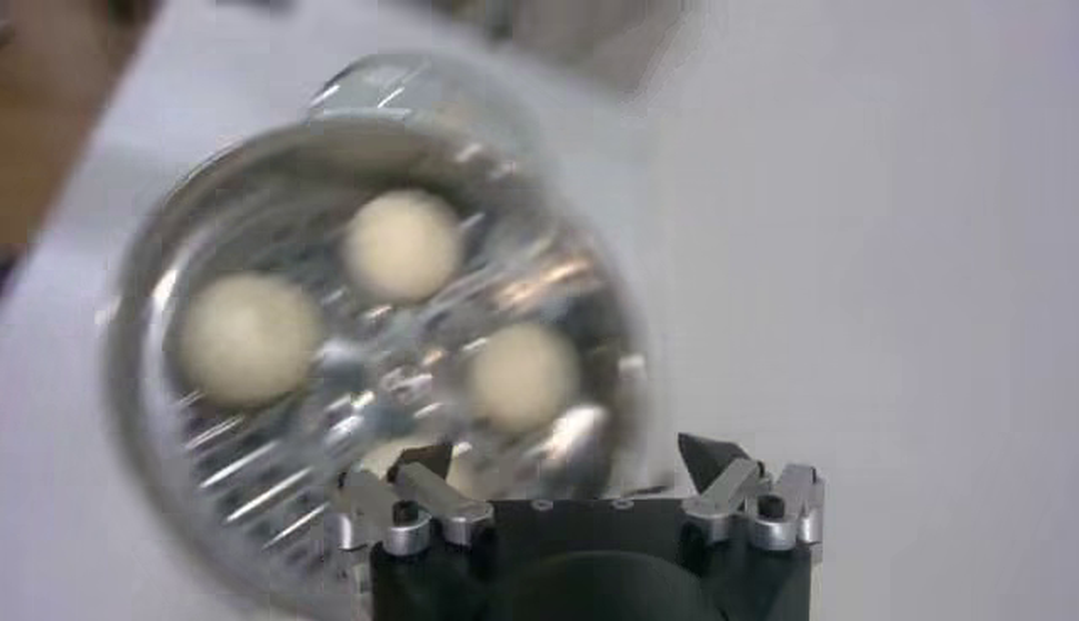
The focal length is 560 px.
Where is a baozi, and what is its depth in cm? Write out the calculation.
Pixel: (405, 242)
Edges: (344, 245), (461, 245)
Size in pixels = 461 − 344 = 117 px
Real size ≈ 7.8 cm
Distance = focal length × real size / size in pixels = 560 × 7.8 / 117 = 37.3 cm
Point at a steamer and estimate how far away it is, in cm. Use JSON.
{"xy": [161, 237], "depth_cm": 27.7}
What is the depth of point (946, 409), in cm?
36.6
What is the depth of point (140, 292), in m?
0.270
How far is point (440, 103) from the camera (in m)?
0.677
